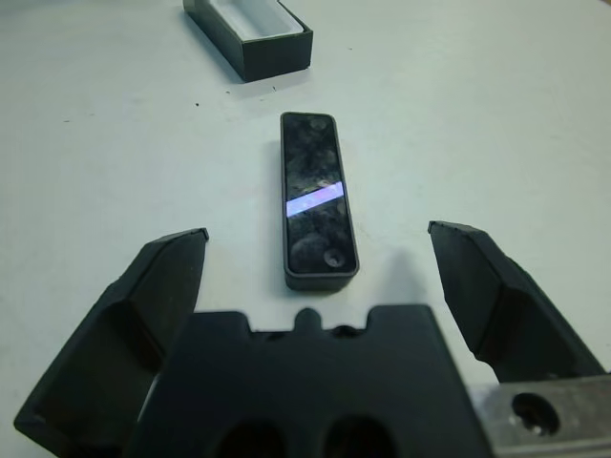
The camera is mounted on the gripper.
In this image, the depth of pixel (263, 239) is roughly 4.9 in.
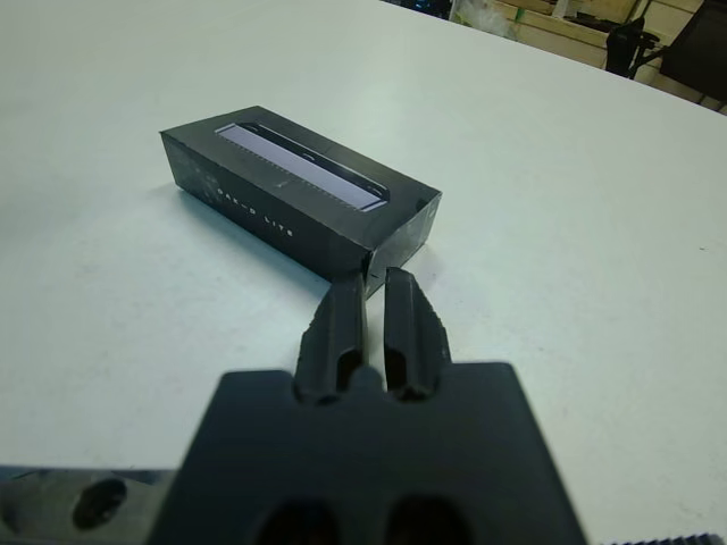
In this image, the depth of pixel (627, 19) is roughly 60.7 in.
